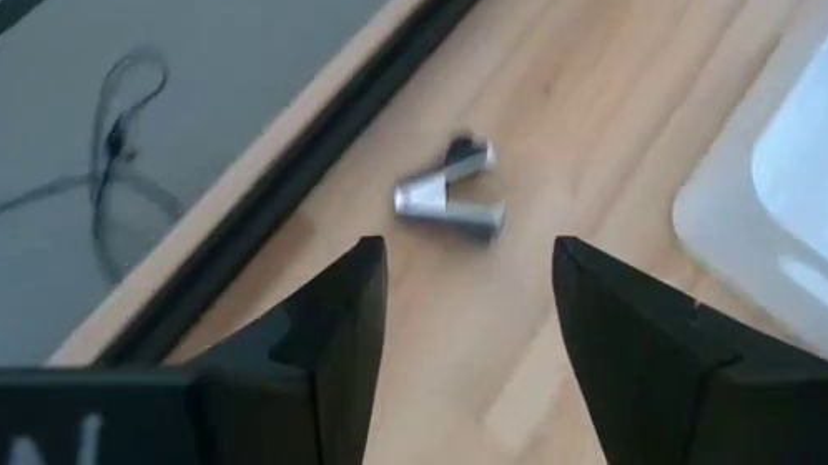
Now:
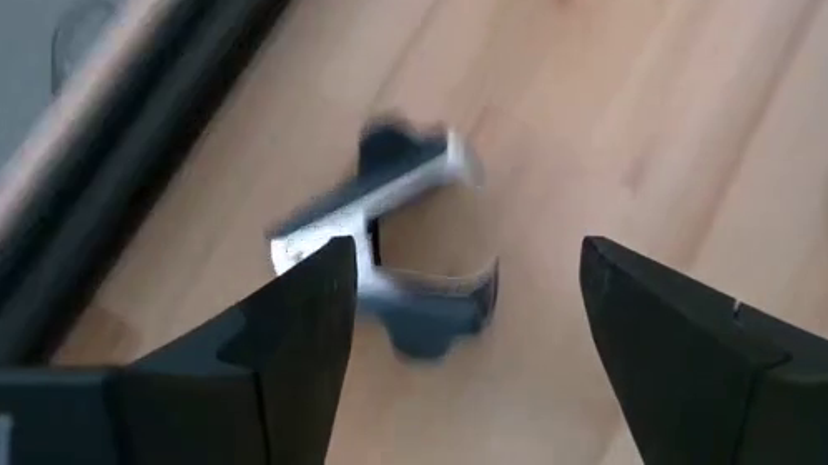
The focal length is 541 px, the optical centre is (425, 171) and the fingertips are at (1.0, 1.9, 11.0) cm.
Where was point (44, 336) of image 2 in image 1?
[260, 242]
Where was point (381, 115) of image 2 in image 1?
[458, 130]
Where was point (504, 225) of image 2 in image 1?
[510, 195]
